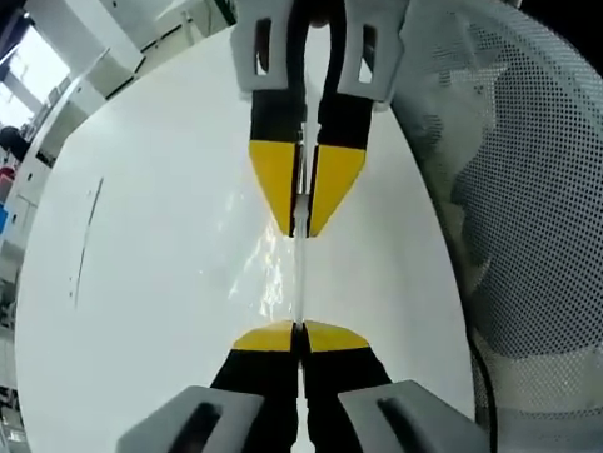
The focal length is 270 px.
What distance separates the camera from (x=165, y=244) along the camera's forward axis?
31.8 centimetres

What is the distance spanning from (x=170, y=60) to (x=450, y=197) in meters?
0.820

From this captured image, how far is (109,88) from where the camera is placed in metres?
2.668

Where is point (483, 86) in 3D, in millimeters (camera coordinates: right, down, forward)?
(163, -117, 168)

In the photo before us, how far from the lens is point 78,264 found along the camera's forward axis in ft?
1.261

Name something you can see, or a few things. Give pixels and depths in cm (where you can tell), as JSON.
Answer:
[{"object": "mesh chair", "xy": [551, 248]}, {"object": "white table", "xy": [150, 273], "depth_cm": 30.9}, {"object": "clear zip bag", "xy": [285, 273]}]

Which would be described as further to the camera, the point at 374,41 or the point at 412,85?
the point at 412,85

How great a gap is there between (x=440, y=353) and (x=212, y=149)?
14.76 inches

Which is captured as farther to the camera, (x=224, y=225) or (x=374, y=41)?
(x=224, y=225)

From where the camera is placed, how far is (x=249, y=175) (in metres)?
0.315

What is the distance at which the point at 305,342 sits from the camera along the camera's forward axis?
0.329ft

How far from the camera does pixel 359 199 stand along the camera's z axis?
0.839 ft

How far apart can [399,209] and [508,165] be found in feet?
0.367

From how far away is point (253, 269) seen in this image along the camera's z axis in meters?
0.265

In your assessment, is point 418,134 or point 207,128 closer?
point 418,134

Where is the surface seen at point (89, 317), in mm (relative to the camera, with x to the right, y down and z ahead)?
(-354, 167, 321)

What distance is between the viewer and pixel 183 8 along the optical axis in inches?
52.94

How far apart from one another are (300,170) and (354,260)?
131 millimetres
